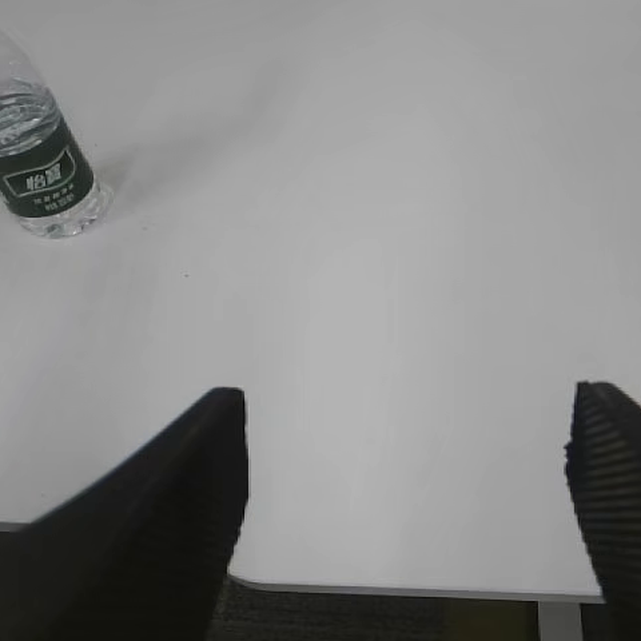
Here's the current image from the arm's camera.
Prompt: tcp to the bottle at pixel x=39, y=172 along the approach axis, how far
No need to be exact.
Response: 29 centimeters

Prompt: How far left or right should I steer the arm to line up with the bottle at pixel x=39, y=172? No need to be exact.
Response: 21 centimeters left

